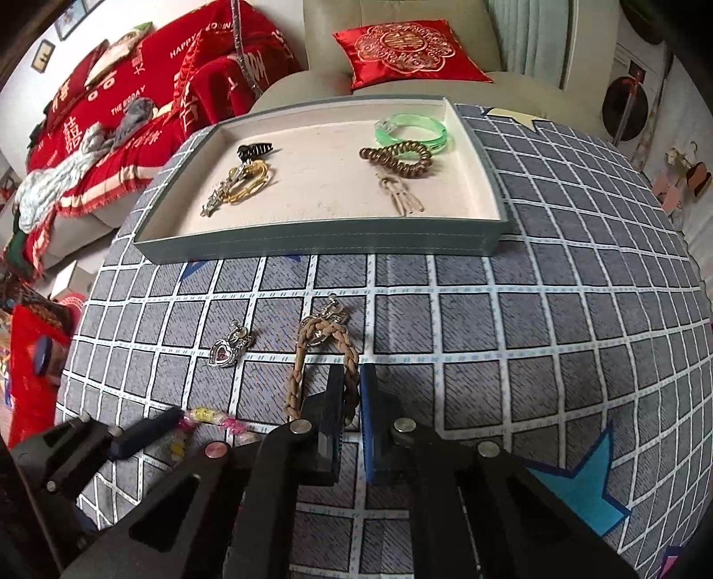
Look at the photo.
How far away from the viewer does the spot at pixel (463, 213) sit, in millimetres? 187
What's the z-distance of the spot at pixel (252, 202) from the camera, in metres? 0.219
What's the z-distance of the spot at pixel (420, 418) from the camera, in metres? 0.130
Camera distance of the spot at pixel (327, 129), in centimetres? 26.6
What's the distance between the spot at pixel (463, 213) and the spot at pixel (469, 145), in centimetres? 7.1
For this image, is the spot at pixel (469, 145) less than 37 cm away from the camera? Yep
